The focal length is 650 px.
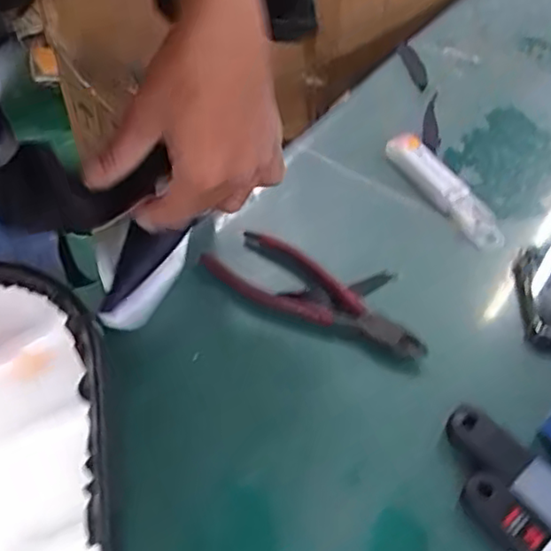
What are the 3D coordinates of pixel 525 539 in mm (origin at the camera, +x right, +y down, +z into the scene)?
(132, 139, 332)

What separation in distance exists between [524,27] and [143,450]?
584 millimetres

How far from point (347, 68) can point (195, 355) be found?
1.528ft

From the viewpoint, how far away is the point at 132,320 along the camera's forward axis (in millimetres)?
409

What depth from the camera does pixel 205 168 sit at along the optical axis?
340 millimetres

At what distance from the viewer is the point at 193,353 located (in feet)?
1.362

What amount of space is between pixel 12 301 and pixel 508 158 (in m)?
0.402

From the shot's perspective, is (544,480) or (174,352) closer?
(544,480)

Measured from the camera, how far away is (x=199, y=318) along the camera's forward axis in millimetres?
433

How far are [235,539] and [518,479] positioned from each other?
0.535 feet

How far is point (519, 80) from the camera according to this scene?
2.032 ft

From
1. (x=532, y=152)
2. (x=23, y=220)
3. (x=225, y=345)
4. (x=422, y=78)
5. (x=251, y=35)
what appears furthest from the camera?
(x=422, y=78)

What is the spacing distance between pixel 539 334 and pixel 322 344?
148 mm

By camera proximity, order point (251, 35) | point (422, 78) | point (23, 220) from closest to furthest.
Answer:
point (251, 35) < point (23, 220) < point (422, 78)

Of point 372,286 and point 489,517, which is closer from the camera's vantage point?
point 489,517

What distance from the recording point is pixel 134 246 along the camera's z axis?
40.8cm

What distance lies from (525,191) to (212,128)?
0.989ft

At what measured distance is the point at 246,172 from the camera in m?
0.351

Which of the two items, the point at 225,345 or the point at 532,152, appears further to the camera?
the point at 532,152

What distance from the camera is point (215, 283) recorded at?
451mm

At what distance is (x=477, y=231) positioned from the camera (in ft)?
1.576

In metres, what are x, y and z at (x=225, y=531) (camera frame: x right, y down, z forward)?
(-0.027, 0.140, 0.351)

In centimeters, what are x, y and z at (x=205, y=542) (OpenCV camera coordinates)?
(-3.8, 14.5, 34.8)
